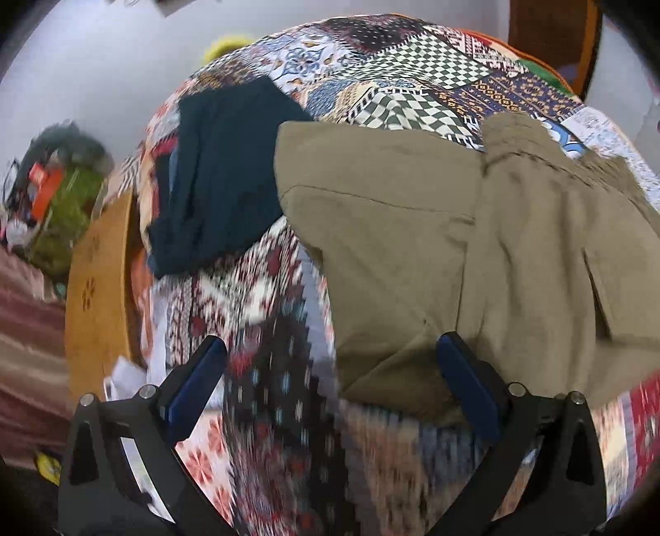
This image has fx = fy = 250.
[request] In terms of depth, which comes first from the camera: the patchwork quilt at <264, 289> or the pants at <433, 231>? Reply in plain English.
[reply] The pants is closer.
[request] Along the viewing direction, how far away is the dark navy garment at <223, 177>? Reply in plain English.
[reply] Maybe 276 mm.
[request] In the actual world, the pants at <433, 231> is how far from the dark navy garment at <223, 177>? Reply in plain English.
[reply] About 258 mm, straight-line.
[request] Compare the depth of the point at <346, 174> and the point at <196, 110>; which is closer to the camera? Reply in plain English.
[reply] Pretty sure it's the point at <346, 174>.
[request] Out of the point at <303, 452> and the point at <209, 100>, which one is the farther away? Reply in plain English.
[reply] The point at <209, 100> is further.
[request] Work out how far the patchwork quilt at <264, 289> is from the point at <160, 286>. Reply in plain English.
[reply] I get 190 mm.
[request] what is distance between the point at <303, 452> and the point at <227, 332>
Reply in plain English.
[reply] Looks like 163 mm.
